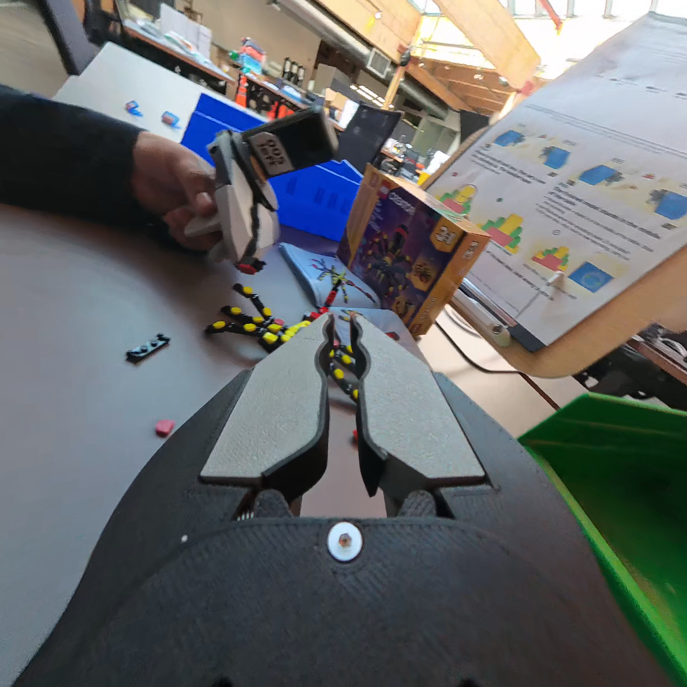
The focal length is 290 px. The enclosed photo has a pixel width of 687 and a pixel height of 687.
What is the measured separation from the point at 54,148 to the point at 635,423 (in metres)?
0.540

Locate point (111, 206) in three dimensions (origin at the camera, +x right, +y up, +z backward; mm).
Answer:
(-219, 129, -272)

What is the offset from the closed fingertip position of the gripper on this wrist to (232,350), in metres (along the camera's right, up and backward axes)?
(-0.089, -0.020, -0.079)

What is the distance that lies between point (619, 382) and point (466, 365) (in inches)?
63.09

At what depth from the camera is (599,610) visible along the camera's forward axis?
4.6cm

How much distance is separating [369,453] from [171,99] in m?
1.191

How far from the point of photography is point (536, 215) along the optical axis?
0.351m

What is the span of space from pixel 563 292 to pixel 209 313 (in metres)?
0.362

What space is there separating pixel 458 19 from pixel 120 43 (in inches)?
193.85

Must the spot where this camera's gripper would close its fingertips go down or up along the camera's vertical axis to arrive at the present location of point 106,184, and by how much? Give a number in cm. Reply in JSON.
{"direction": "up", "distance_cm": 12.9}

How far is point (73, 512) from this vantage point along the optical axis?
12.5 cm

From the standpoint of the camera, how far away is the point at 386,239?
1.216ft

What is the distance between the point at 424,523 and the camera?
52 millimetres

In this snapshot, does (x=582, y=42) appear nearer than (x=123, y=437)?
No

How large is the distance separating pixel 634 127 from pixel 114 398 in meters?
0.577

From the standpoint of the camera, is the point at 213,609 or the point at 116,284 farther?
the point at 116,284

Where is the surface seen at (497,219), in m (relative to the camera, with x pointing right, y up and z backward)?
(0.201, 0.162, -0.376)

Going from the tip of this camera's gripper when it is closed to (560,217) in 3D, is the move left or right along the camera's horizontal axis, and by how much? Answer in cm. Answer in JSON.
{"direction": "right", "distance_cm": 25.4}

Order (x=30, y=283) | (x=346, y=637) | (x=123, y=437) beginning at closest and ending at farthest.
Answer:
(x=346, y=637), (x=123, y=437), (x=30, y=283)

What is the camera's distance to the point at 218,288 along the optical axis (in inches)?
11.21

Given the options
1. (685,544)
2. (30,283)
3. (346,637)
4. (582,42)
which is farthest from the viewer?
(582,42)

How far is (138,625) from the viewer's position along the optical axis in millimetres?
41

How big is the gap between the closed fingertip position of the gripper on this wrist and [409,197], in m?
0.251

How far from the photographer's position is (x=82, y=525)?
0.123 m

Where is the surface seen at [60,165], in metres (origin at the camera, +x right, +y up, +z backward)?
(-0.240, 0.151, -0.245)

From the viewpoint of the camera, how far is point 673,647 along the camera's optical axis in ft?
0.456

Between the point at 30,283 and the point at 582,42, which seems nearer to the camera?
the point at 30,283
